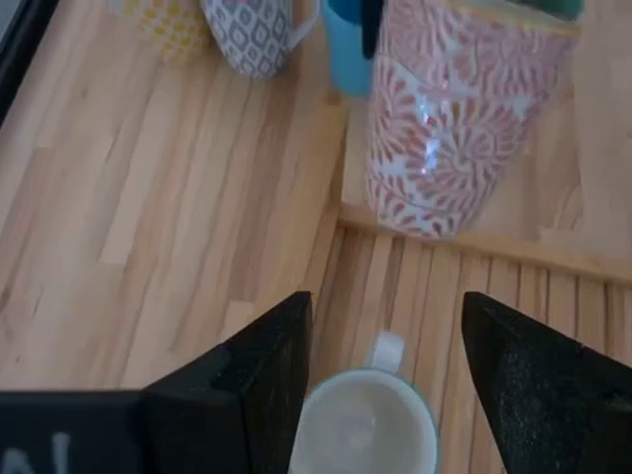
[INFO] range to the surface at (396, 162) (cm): 20
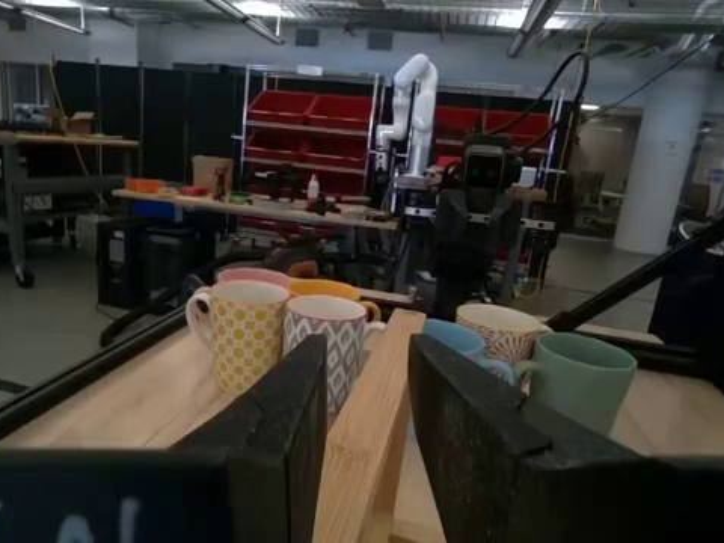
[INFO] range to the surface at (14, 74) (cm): 504
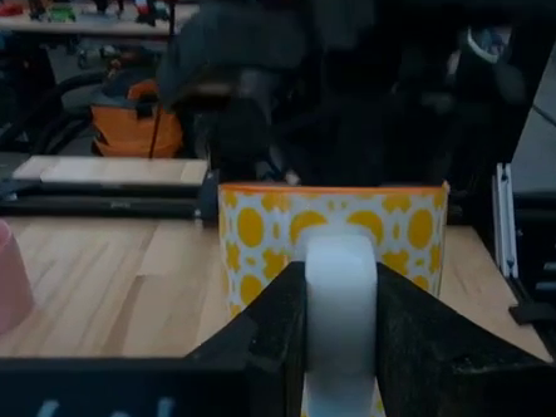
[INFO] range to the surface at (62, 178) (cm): 69
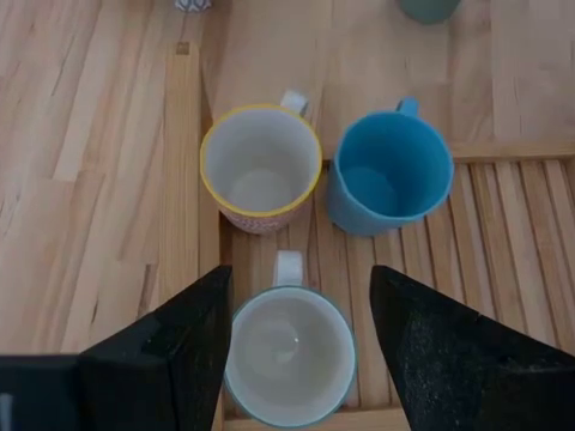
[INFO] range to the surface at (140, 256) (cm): 35
